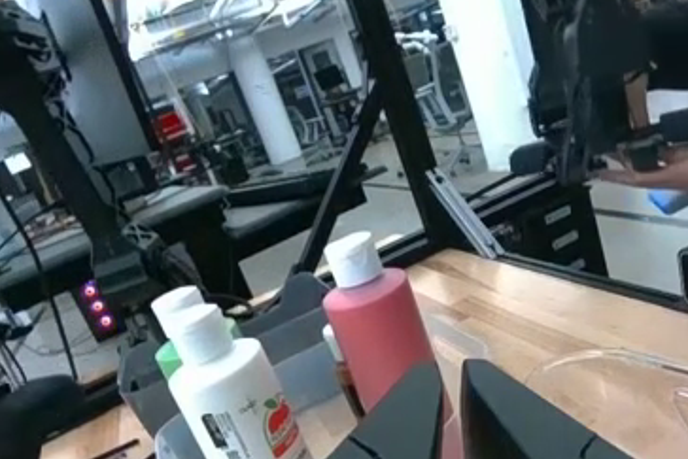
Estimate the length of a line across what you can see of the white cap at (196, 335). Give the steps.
Real size ~ 2.6 cm
Edges: (174, 344), (225, 324)
Apparent size = sqrt((225 - 174)**2 + (344 - 324)**2) = 55 px
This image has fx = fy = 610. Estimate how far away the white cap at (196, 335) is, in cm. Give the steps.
Depth = focal length * real size / apparent size = 610 * 2.6 / 55 = 28.8 cm
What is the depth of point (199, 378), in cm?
31.2
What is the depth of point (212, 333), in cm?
29.7
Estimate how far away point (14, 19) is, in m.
0.566
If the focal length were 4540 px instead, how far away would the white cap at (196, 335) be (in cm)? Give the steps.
Depth = focal length * real size / apparent size = 4540 * 2.6 / 55 = 214.6 cm
